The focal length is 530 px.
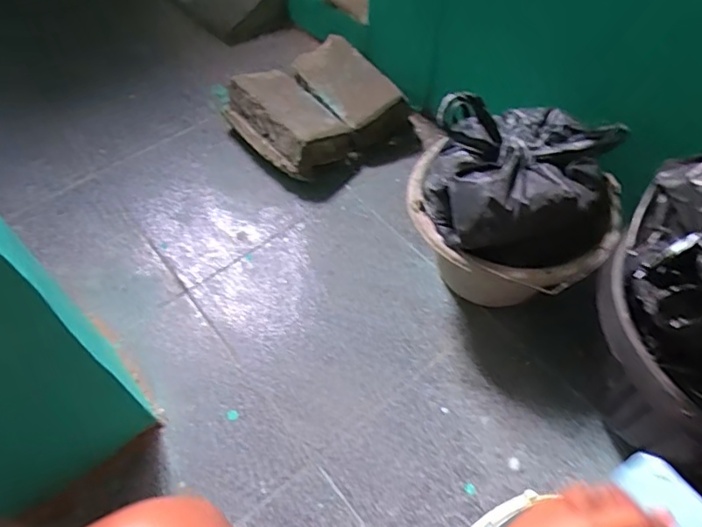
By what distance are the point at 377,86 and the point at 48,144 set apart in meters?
0.762

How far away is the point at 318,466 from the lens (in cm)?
61.9

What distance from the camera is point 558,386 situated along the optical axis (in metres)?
0.651

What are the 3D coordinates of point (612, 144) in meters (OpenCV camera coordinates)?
(0.291, -0.133, 0.588)

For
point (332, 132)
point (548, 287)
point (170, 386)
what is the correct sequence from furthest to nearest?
1. point (332, 132)
2. point (170, 386)
3. point (548, 287)

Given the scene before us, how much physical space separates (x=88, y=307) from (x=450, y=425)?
0.520 metres

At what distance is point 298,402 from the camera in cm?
66.2

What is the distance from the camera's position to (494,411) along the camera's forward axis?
652 mm

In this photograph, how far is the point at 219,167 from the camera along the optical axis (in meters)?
0.885

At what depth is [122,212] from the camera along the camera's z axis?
0.840 metres

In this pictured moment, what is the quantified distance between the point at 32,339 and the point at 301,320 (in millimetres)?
342

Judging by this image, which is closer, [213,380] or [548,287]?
[548,287]

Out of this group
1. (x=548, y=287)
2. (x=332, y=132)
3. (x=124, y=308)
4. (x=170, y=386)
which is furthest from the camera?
(x=332, y=132)

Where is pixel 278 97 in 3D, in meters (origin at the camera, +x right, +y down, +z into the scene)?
(-0.123, -0.283, 0.899)

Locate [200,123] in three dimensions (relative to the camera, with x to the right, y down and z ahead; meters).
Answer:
(-0.273, -0.252, 0.953)

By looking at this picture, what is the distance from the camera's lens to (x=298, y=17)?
3.467 feet

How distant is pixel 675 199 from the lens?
0.488 m

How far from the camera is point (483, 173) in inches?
22.87

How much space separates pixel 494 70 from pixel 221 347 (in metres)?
0.625

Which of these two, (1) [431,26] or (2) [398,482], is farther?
(1) [431,26]

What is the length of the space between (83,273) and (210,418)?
1.046ft

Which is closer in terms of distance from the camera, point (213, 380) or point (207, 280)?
point (213, 380)

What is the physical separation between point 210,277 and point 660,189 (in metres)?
0.580
